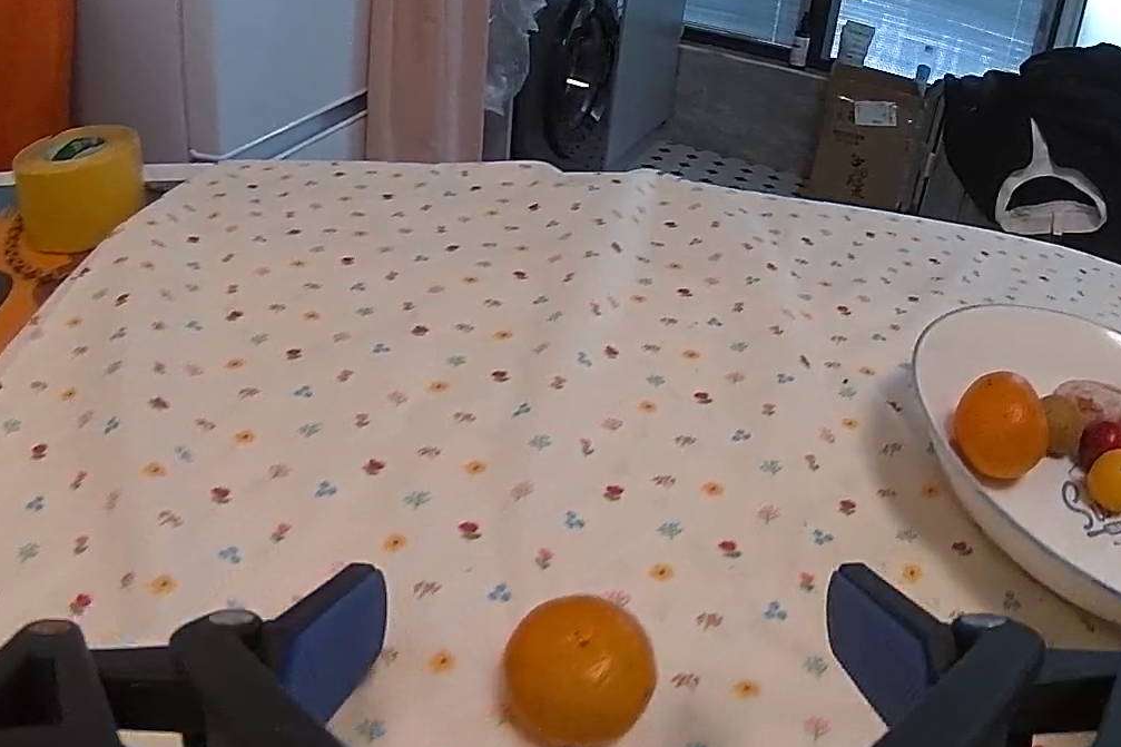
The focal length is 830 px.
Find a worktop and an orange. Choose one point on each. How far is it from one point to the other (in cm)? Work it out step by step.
Worktop: at (454, 361), depth ≈ 34.5 cm
Orange: at (579, 672), depth ≈ 19.2 cm
Offset across the image ≈ 9.8 cm
Depth offset = 34.5 − 19.2 = 15.3 cm
Total distance = √(offset across the image² + depth offset²) = √(9.8² + 15.3²) = 18.2 cm
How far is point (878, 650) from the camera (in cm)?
11.4
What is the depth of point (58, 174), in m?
0.365
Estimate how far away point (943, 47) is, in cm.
249.4
